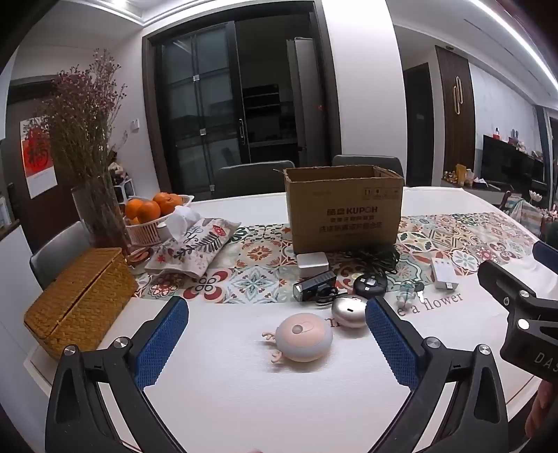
Looking at this photo, what's the depth of the surface at [442, 267]? Answer in a sentence.
It's about 30.8 centimetres away.

the surface at [329, 411] or the surface at [358, 222] nearer to camera
Answer in a sentence.
The closer one is the surface at [329, 411].

Tell me the distance from the viewpoint to the surface at [260, 184]. Tell me briefly.
Somewhere near 89.3 centimetres.

How far does the surface at [358, 222] sit from the surface at [183, 296]? Tell me briefly.
About 35.9 centimetres, straight-line.

For this image, determine the depth of the surface at [367, 65]. Answer in a sentence.
The depth is 112.4 centimetres.

Check whether the distance from the camera to the surface at [183, 296] exceeds 20 centimetres.
yes

I'd like the distance from the camera to the surface at [201, 70]. Answer in a sentence.
Its depth is about 128.5 centimetres.

